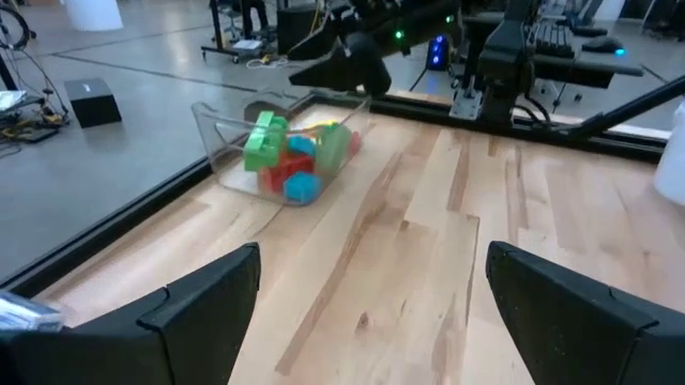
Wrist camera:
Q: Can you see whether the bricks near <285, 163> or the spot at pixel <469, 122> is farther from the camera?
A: the spot at pixel <469, 122>
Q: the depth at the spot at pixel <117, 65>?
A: 3.93 meters
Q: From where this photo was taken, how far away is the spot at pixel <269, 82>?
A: 3.59 meters
